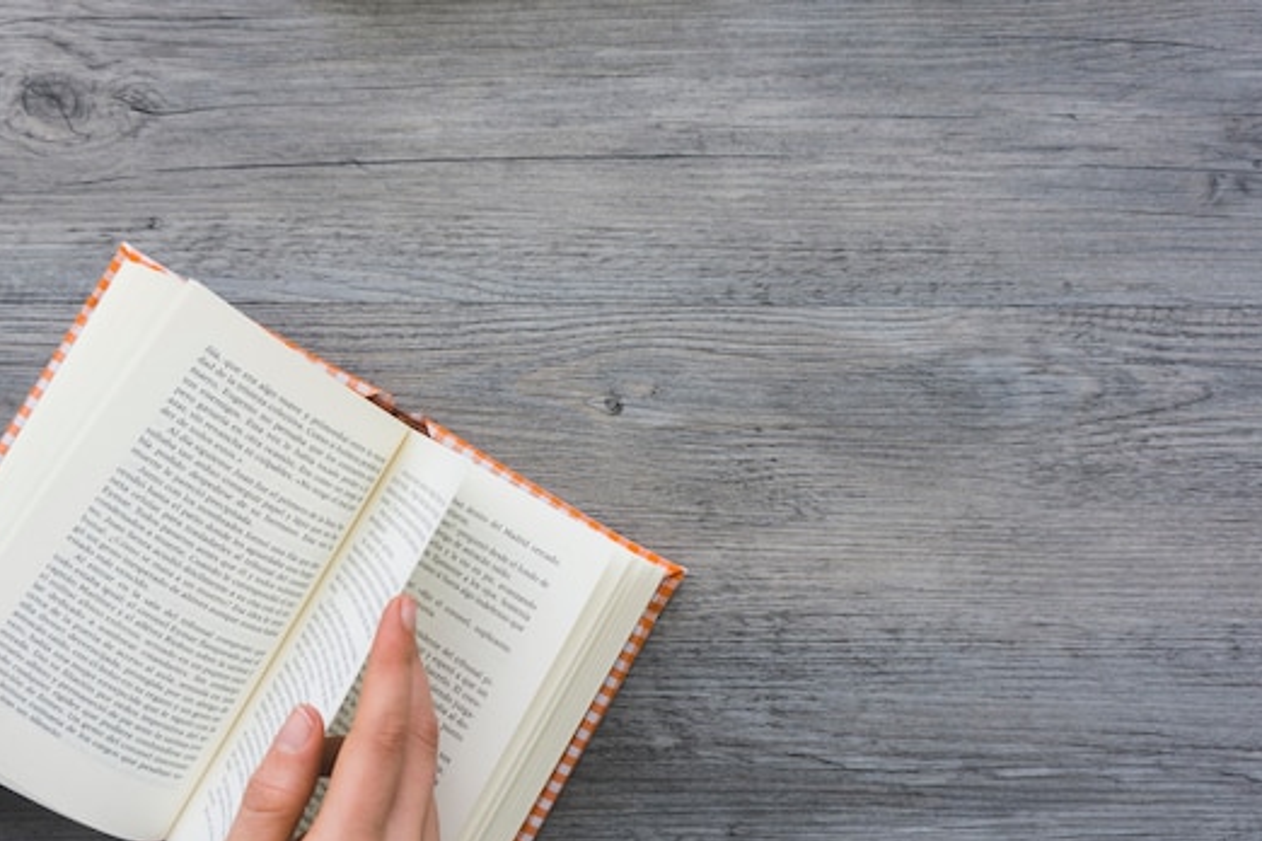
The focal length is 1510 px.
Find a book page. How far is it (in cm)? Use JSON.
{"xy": [148, 566], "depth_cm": 56.2}
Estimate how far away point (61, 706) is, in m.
0.563
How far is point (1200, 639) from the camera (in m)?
0.640
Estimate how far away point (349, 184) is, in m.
0.638
